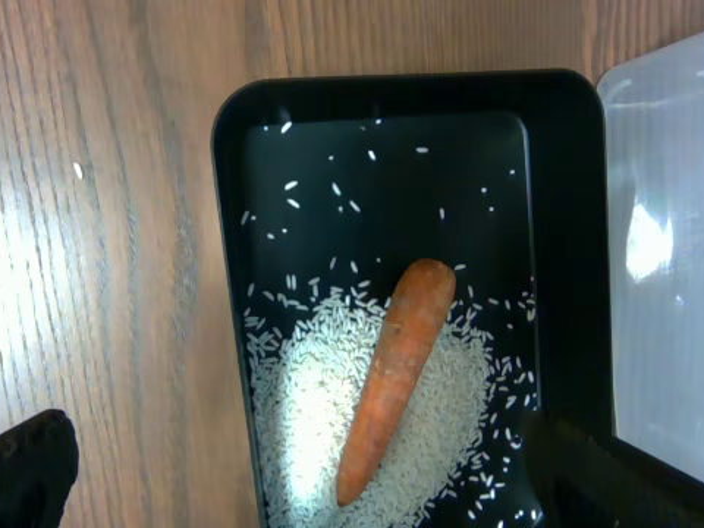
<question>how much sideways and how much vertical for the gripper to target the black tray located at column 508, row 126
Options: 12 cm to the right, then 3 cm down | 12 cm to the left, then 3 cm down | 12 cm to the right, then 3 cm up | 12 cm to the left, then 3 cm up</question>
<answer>12 cm to the right, then 3 cm up</answer>
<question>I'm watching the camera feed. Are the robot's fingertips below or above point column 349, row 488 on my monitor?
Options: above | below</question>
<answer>above</answer>
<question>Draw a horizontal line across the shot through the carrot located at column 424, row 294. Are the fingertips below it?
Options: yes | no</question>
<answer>yes</answer>
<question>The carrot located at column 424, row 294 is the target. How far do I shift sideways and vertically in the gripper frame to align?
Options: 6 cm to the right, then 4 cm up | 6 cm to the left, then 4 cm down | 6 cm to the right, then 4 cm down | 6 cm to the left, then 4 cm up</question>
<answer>6 cm to the right, then 4 cm down</answer>
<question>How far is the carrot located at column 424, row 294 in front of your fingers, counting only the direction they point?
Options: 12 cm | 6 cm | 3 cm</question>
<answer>12 cm</answer>
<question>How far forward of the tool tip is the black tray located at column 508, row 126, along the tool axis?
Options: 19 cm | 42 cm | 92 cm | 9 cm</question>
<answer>19 cm</answer>
